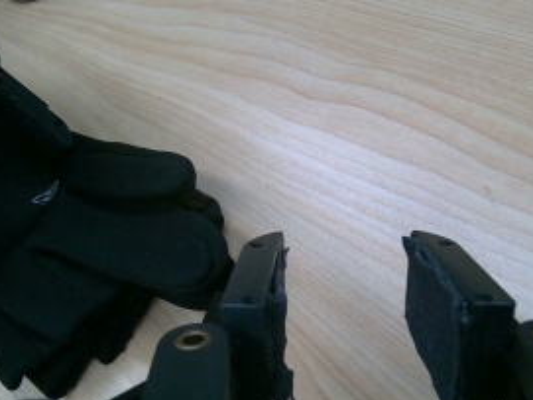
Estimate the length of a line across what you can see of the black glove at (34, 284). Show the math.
True size ≈ 10.8 cm
Edges: (2, 378), (85, 138)
Apparent size = √((85 - 2)² + (378 - 138)²) = 254 px
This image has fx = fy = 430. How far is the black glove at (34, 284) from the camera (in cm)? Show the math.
Distance = focal length × true size / apparent size = 430 × 10.8 / 254 = 18.3 cm
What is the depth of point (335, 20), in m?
0.233
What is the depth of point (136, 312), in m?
0.170
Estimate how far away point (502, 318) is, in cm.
7.0
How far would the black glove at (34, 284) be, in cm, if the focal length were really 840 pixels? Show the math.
Distance = focal length × true size / apparent size = 840 × 10.8 / 254 = 35.7 cm
